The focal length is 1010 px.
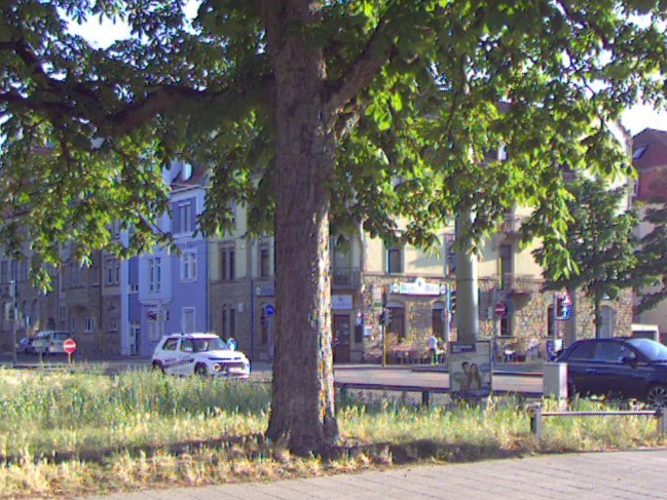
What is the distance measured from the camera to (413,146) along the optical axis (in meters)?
14.2

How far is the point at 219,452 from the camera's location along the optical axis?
29.9 feet

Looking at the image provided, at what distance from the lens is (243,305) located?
210 feet

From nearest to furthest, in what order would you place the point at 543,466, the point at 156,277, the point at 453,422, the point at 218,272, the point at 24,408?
the point at 543,466 → the point at 453,422 → the point at 24,408 → the point at 218,272 → the point at 156,277

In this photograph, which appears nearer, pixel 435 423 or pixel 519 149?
pixel 435 423

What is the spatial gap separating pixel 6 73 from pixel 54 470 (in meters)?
5.86

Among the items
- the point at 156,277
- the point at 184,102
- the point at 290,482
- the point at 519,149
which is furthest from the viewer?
the point at 156,277

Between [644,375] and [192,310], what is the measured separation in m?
50.9

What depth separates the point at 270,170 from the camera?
10021mm

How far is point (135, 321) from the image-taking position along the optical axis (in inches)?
2960

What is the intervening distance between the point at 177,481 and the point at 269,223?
9.54ft

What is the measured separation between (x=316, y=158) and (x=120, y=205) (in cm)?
539

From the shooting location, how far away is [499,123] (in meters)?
14.0

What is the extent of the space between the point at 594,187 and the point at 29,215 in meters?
39.6

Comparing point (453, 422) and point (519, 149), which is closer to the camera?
point (453, 422)

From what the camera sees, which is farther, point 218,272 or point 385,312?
point 218,272

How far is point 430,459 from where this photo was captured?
31.9ft

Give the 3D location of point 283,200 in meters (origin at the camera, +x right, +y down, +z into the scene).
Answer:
(-0.51, -0.46, 9.98)

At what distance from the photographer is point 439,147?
47.4 ft

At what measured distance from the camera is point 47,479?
26.1 feet

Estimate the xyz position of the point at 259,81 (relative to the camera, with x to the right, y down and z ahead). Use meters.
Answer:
(-0.79, -1.69, 10.67)

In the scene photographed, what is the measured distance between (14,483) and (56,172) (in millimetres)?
7262

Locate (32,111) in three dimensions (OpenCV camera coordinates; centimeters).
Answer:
(-424, -186, 1402)
